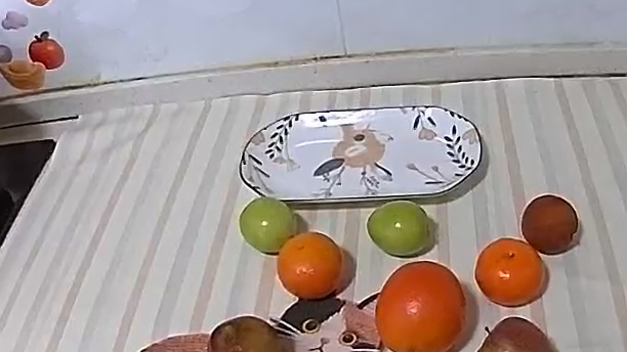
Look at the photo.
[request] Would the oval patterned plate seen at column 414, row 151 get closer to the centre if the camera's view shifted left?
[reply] no
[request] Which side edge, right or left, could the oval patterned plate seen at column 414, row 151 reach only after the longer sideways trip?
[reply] left
